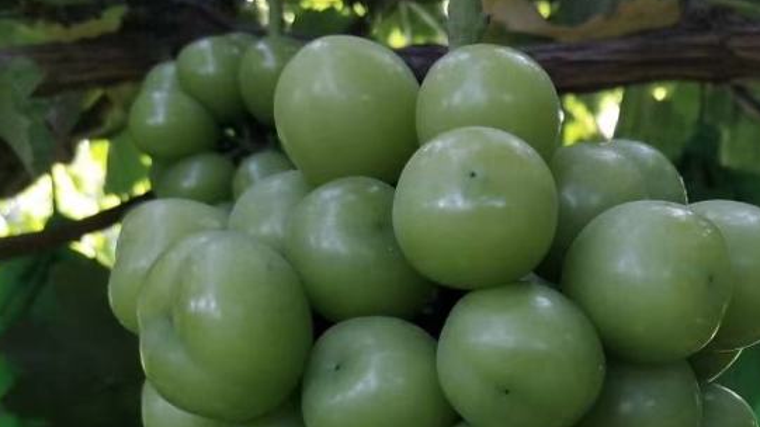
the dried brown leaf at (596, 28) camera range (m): 0.57
